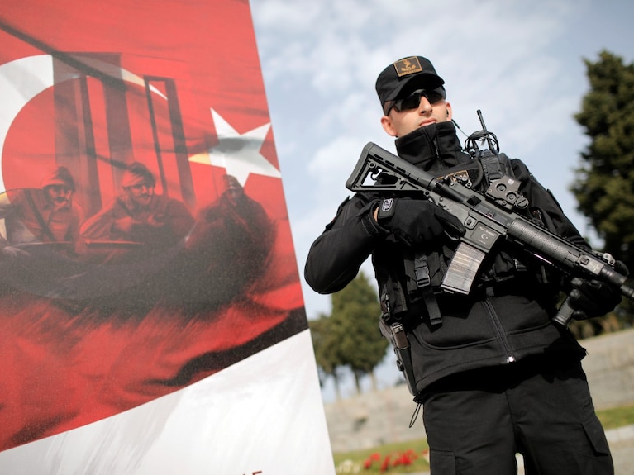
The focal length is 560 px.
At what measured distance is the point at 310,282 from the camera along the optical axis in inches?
89.9

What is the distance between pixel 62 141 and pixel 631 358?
31.0 ft

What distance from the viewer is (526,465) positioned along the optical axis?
1.93 m

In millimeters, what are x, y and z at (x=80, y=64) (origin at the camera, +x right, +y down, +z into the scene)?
(-1243, -909, 2969)

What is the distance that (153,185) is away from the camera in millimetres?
2991

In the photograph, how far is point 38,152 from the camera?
2.79m

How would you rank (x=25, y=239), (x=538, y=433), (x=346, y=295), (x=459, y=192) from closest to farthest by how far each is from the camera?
(x=538, y=433) → (x=459, y=192) → (x=25, y=239) → (x=346, y=295)

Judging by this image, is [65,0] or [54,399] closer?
[54,399]

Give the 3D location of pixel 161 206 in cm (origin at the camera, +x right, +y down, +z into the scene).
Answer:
(-82, -17, 298)

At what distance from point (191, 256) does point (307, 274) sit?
0.90 metres

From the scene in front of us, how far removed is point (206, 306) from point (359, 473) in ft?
16.3

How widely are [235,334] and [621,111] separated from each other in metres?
20.5

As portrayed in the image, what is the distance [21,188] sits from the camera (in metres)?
2.72

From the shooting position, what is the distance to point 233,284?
9.87ft

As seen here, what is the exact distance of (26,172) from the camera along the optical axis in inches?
108

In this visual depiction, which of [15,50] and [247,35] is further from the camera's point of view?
[247,35]

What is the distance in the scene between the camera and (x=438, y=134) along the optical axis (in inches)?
91.1

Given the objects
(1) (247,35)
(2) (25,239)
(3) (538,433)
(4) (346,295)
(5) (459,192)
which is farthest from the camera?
(4) (346,295)

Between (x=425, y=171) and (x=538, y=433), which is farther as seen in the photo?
(x=425, y=171)

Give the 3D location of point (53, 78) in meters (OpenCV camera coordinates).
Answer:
(-1.35, -0.81, 2.89)

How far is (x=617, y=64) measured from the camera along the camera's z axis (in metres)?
20.2

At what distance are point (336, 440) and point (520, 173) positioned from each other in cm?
1435

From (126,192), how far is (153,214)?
0.17 m
